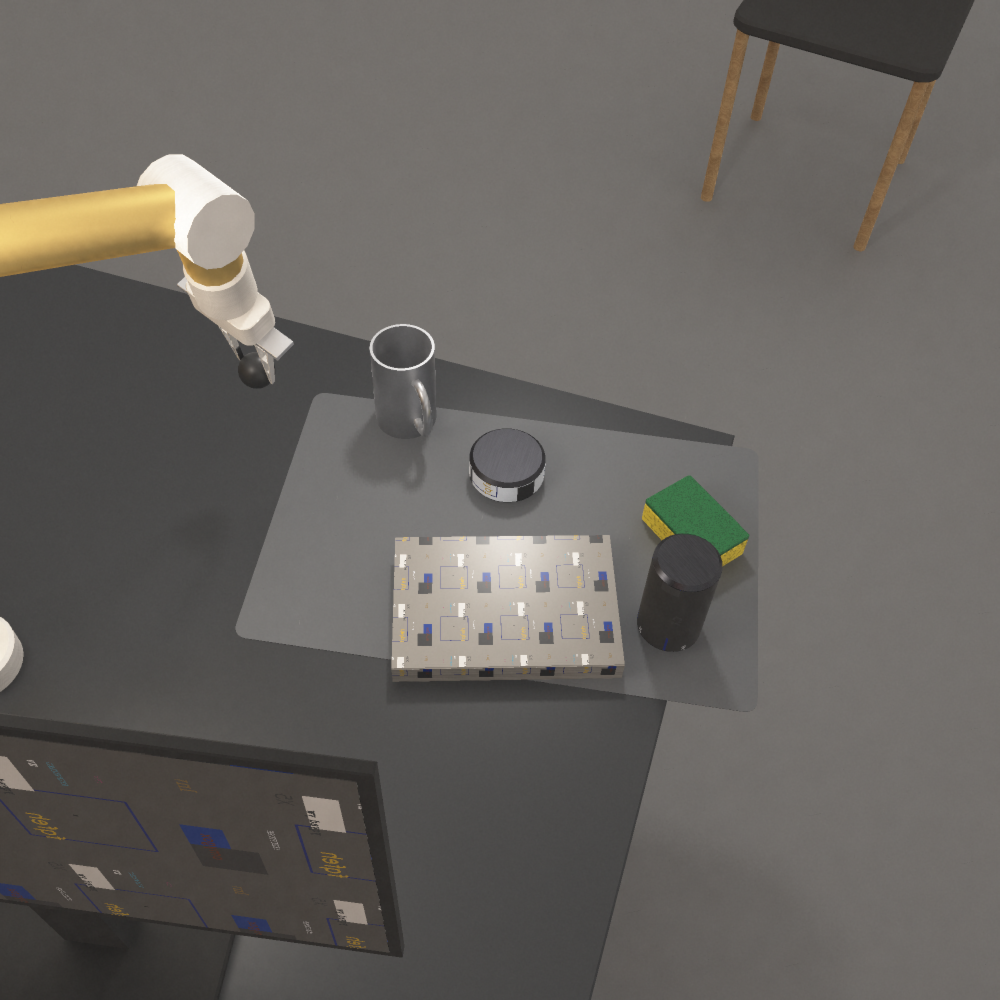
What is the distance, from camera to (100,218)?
798 millimetres

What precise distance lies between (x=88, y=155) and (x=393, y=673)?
2.096 m

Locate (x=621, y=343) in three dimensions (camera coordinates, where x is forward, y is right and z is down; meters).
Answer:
(2.311, 0.260, -0.335)

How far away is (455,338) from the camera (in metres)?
2.305

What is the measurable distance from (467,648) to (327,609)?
158 mm

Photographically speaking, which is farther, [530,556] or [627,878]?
[627,878]

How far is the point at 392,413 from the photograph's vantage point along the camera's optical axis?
1.220 metres

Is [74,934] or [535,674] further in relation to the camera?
[535,674]

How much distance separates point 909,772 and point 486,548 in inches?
39.02

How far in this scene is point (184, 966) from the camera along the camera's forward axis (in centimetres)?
89.2

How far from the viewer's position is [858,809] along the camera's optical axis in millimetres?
1703

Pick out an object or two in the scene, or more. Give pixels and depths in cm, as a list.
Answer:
- can (507, 465): 118.9 cm
- mug (404, 386): 118.2 cm

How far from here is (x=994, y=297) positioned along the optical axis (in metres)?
2.435

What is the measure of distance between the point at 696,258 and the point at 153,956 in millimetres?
1986

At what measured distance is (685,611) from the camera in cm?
102.7

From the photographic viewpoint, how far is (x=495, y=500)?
1.197 m

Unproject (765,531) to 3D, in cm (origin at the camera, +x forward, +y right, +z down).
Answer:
(202.4, 49.8, 5.9)

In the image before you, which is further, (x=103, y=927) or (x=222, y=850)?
(x=103, y=927)
